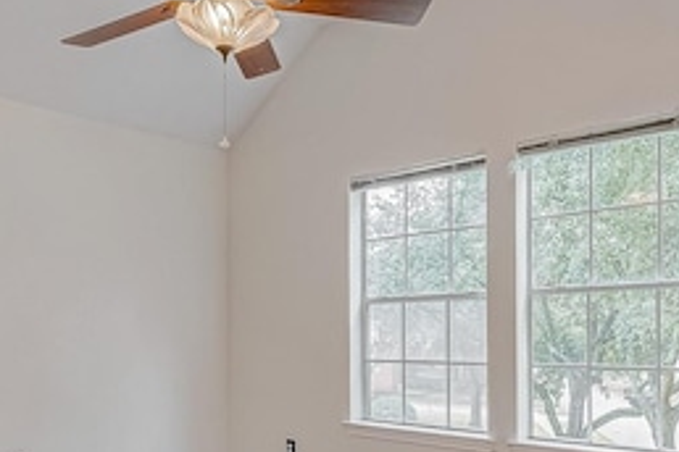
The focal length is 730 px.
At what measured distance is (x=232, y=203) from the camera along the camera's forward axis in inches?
215

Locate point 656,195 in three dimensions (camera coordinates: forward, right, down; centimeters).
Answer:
(359, 140, -10)

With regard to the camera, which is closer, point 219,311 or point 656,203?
point 656,203

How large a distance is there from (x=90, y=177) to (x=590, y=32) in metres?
2.93

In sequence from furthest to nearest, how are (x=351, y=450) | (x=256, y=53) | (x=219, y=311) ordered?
(x=219, y=311) > (x=351, y=450) > (x=256, y=53)

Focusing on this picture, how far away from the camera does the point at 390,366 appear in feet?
14.8

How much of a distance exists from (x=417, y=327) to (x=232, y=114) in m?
1.99

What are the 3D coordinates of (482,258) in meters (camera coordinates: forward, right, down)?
(4.15, 0.75, 0.21)

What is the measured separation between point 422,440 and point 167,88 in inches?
106

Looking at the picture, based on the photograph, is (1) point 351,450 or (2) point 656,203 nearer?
(2) point 656,203

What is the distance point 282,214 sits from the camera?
5.09m

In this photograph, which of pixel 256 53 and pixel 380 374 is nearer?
pixel 256 53

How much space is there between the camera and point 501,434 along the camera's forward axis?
3839 mm

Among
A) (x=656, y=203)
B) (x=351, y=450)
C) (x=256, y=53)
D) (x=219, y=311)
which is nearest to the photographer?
(x=256, y=53)

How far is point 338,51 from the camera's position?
4847mm

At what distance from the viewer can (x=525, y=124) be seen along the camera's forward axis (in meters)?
3.97

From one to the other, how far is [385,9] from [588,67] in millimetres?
1739

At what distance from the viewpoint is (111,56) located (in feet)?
14.2

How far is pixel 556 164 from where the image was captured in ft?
12.8

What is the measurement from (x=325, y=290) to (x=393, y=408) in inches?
34.6

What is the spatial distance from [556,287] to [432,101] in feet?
4.16

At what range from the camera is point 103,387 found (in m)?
4.50

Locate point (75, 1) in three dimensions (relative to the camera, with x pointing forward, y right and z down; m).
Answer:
(3.85, -1.39, -1.14)
